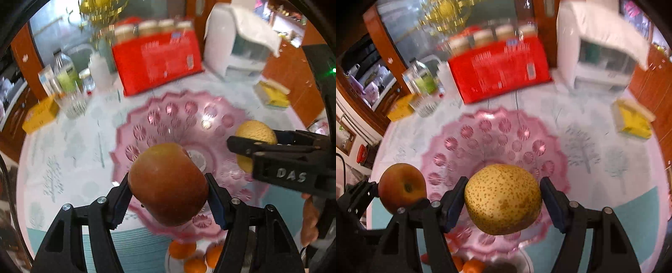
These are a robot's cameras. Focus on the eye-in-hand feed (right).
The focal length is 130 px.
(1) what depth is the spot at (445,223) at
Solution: 58 mm.
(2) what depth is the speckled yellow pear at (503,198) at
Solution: 80 mm.
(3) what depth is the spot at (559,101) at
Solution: 327 mm.
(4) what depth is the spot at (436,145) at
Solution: 248 mm.
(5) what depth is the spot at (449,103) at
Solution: 407 mm.
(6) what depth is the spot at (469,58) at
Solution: 270 mm.
